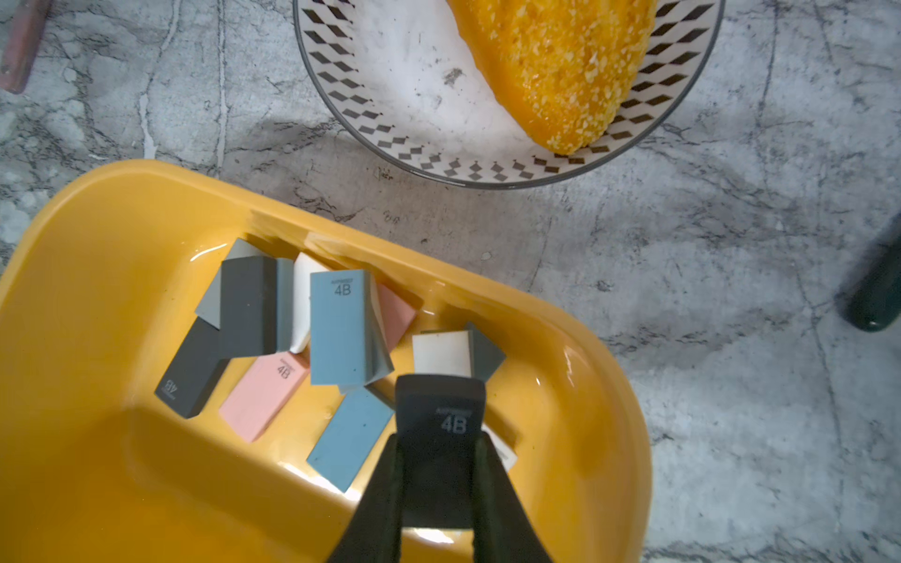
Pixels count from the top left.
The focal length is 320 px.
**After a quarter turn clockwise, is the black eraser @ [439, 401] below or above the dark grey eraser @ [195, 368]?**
Below

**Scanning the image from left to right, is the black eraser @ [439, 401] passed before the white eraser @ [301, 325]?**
No

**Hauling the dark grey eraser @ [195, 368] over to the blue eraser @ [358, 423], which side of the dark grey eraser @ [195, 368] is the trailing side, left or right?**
Left

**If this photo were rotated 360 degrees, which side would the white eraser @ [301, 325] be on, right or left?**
Left

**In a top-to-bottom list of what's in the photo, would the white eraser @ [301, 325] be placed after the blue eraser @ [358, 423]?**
No

